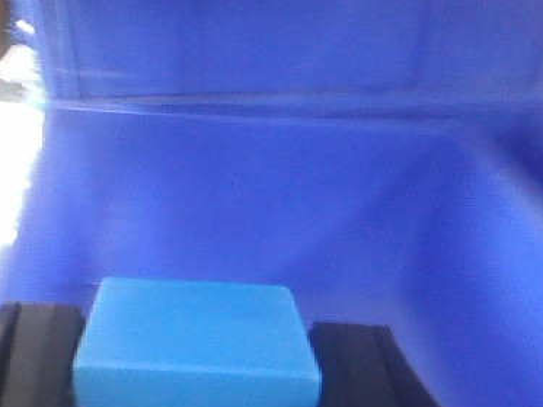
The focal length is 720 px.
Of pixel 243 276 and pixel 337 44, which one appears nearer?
pixel 337 44

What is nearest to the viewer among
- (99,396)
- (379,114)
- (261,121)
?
(99,396)

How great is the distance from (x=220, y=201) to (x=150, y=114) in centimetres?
9.7

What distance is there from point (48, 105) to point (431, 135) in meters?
0.31

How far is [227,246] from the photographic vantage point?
628 millimetres

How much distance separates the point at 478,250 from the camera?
547mm

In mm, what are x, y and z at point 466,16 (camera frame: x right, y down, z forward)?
(152, -148, 598)

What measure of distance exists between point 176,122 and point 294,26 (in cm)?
11.9

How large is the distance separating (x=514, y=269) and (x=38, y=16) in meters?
0.38

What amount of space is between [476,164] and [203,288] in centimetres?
46.6

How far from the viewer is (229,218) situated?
2.022ft

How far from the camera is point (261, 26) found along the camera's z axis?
56.8cm

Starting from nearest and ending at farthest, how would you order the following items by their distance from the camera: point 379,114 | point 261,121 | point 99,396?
point 99,396, point 261,121, point 379,114

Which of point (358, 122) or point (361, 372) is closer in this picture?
point (361, 372)

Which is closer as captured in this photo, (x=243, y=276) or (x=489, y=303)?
(x=489, y=303)

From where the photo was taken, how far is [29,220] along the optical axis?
45.3cm

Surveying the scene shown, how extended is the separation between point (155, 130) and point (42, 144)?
91 mm

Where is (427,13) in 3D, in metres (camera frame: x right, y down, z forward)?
(0.121, -0.149, 0.590)

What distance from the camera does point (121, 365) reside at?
0.10 metres

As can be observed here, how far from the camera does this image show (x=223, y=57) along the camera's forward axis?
574 millimetres

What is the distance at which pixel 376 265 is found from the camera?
25.88 inches

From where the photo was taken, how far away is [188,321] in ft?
0.37

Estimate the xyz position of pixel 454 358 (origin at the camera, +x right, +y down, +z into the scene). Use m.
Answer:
(0.137, 0.117, 0.568)
